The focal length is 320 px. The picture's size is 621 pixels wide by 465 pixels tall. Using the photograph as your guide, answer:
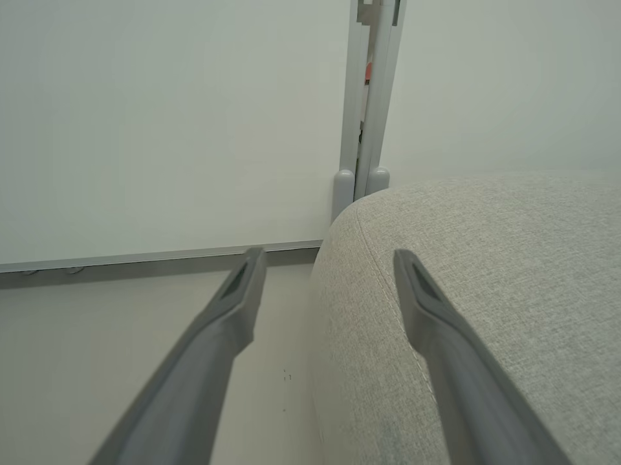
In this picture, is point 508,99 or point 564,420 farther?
point 508,99

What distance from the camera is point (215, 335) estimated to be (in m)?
0.075

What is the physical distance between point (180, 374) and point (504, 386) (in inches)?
2.55

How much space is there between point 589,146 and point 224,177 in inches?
29.78

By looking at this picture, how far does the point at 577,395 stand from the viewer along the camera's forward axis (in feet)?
0.429

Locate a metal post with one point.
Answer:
[378,97]

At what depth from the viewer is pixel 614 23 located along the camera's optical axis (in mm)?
517

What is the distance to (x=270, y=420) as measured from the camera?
1.490ft

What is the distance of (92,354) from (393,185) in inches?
25.35

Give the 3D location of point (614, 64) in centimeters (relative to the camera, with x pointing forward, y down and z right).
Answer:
(55.7, -31.1, 55.7)

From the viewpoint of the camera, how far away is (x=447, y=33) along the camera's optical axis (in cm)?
50.7

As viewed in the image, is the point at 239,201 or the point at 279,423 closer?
the point at 279,423

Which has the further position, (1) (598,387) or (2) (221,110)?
(2) (221,110)

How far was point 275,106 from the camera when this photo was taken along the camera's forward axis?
21.15 inches

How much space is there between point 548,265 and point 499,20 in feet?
1.607

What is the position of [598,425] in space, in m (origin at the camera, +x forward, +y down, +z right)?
(0.119, 0.082, 0.122)

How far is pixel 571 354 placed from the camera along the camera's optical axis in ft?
0.479

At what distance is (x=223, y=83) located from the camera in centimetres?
50.8
